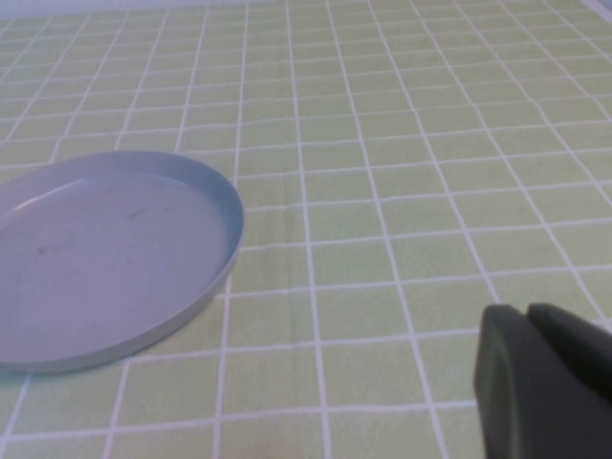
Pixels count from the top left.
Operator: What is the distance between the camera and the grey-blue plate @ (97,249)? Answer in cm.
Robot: approx. 35.5 cm
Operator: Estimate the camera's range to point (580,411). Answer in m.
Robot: approx. 0.076 m
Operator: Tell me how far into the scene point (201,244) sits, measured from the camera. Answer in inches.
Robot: approx. 13.9 in
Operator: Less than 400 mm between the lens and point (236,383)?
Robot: yes
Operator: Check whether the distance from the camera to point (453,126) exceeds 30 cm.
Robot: yes
